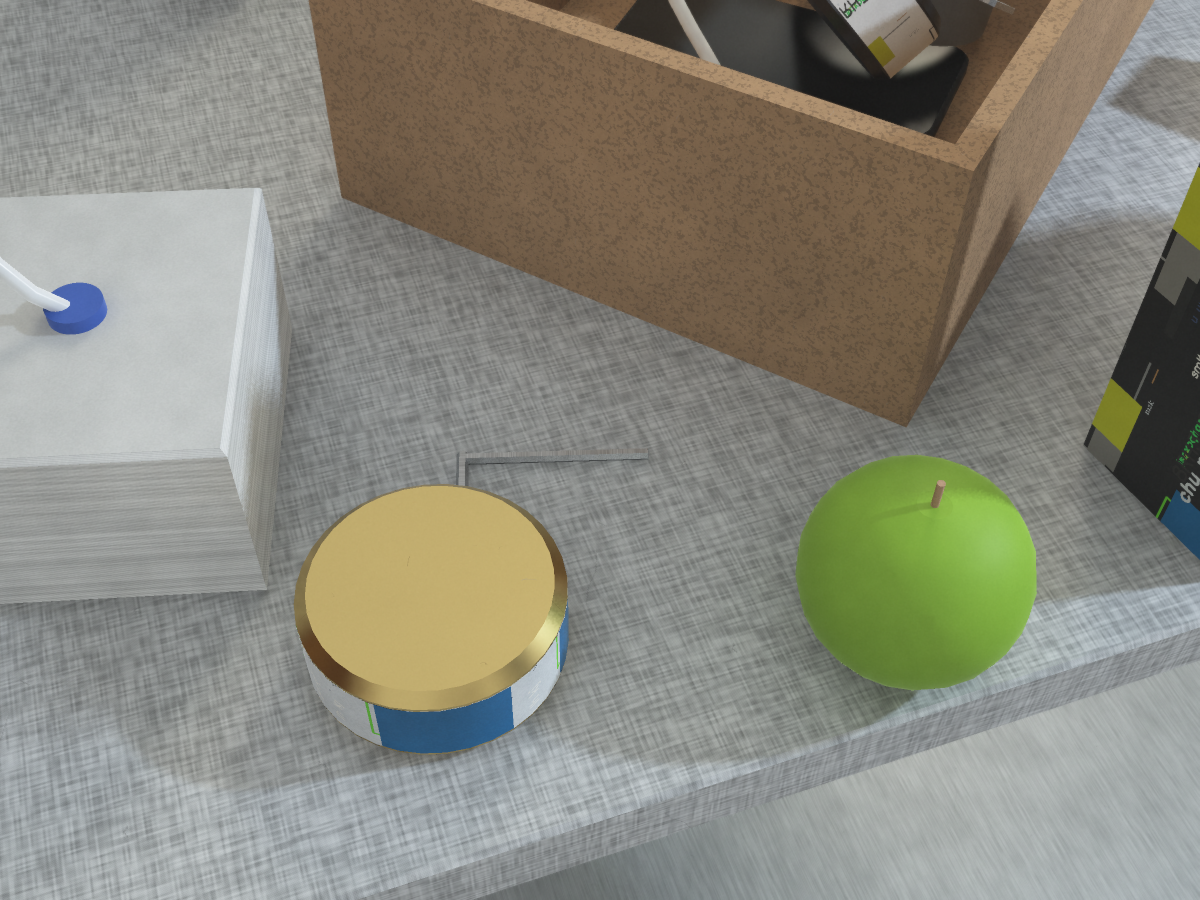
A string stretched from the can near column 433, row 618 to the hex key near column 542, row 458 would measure 100 millimeters.
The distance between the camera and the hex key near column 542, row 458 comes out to 515 millimeters.
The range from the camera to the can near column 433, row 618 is 432 millimeters.
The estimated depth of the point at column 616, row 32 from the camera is 485 millimeters.
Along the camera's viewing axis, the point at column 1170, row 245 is 448 millimeters out.
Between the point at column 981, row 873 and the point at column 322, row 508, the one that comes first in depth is the point at column 322, row 508.
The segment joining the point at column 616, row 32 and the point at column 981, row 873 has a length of 1052 millimeters.
